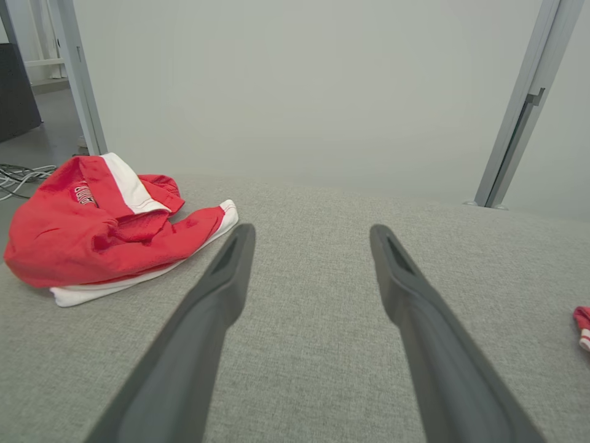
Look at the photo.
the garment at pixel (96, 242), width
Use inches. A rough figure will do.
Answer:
Around 7 in, I'd say.
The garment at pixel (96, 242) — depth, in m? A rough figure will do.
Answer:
The depth is 0.23 m.
